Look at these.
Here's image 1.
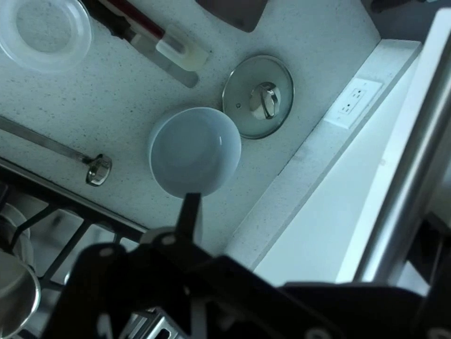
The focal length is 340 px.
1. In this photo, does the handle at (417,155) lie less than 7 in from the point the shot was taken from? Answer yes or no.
yes
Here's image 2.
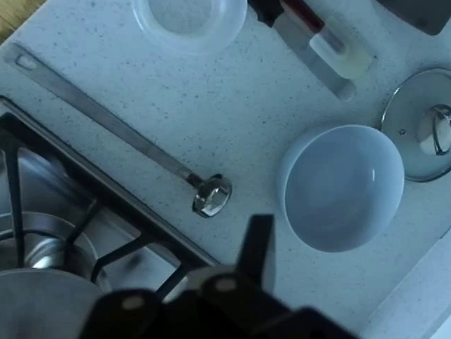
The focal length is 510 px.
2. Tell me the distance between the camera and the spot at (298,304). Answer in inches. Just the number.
29.9
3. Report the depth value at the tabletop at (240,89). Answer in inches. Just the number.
25.4
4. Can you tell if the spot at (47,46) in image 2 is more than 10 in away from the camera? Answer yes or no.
yes
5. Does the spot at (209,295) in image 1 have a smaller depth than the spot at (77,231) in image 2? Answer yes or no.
yes
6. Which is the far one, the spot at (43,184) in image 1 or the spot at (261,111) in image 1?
spot at (261,111) in image 1
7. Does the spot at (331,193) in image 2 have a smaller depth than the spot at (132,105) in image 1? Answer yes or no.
no
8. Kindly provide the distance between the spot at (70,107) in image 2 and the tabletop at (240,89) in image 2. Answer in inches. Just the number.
7.6
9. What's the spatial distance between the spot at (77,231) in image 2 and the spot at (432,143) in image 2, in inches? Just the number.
19.4
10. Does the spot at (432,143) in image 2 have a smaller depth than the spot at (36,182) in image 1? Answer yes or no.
no
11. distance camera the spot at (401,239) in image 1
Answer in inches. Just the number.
5.4
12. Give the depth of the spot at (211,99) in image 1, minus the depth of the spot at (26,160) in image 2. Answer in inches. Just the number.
3.5
